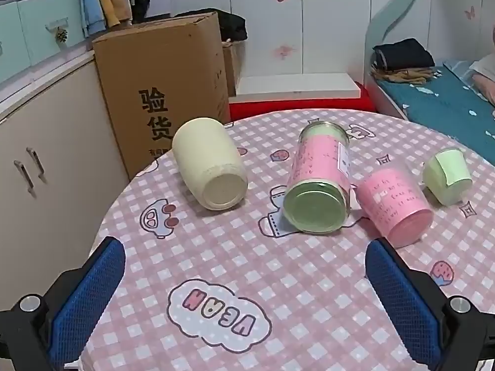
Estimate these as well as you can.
[request] How wide is the tall pink-and-green cup near <319, 179> from the gripper's point of view?
[reply] roughly 6.2 centimetres
[request] Does the cream cup near <209, 170> measure less than 5.7 centimetres from side to side? Reply YES or NO.
[reply] NO
[request] How far is the pink checked cloth near <245, 281> located from the cardboard box near <165, 79>?
[reply] roughly 92.7 centimetres
[request] Need the closer of the cardboard box and the small green cup near <447, 177> to the camera.
[reply] the small green cup
[request] How far is the tall pink-and-green cup near <319, 179> located from the pink cup near <393, 205>?
[reply] roughly 7.6 centimetres
[request] Could you figure out which of the pink cup near <393, 205> and the cream cup near <209, 170> is farther away?
[reply] the cream cup
